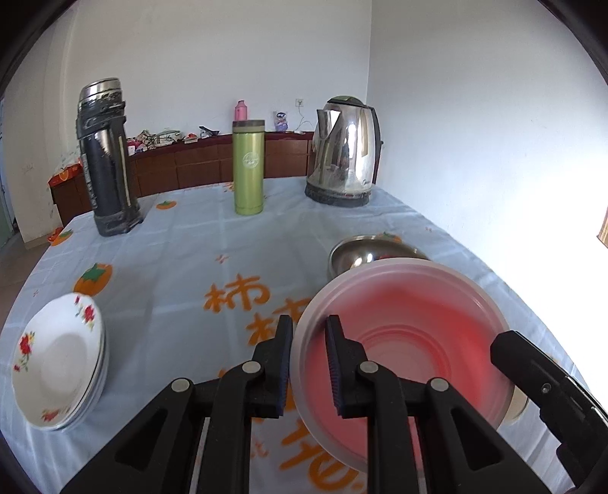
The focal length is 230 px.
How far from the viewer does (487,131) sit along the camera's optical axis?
3.368 ft

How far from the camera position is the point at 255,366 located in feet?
0.254

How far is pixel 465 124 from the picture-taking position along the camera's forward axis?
117.8 centimetres

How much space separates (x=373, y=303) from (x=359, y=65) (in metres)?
2.927

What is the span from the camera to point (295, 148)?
1.991 m

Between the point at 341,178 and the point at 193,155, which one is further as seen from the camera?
the point at 193,155

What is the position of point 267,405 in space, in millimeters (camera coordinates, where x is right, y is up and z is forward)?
(-12, -46, 64)

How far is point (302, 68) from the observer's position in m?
1.816

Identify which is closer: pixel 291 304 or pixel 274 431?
pixel 274 431

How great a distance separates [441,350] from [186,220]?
0.465 metres

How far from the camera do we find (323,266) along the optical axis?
1.072 feet

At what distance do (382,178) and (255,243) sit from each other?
7.541 ft

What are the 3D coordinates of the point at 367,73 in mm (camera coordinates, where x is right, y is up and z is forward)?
(707, 2188, 1985)

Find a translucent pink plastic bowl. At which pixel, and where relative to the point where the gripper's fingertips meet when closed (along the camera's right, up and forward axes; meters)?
(410, 342), offset (0.070, -0.019, 0.007)

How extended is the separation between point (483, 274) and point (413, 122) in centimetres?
194.7

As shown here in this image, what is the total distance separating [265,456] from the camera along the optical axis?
13.1 centimetres

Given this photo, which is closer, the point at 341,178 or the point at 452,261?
the point at 452,261

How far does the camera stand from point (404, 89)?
63.61 inches
